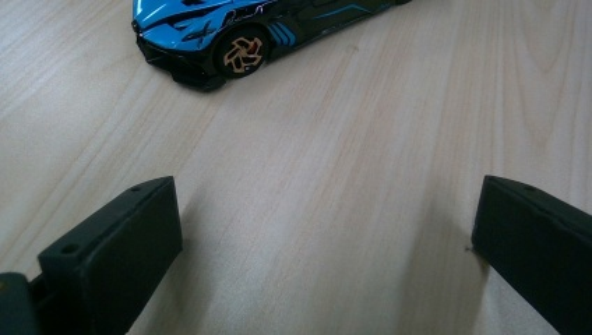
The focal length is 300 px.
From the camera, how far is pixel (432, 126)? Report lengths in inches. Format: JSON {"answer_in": 4.6}
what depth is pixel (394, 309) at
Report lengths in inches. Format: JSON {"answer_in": 3.4}
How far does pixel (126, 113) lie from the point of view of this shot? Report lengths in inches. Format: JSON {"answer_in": 4.7}
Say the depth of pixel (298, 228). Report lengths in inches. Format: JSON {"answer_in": 3.9}
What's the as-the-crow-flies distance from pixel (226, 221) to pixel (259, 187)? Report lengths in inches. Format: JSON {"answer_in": 0.6}
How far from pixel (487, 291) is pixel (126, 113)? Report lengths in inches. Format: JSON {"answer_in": 5.5}
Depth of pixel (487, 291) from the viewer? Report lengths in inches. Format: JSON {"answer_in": 3.5}
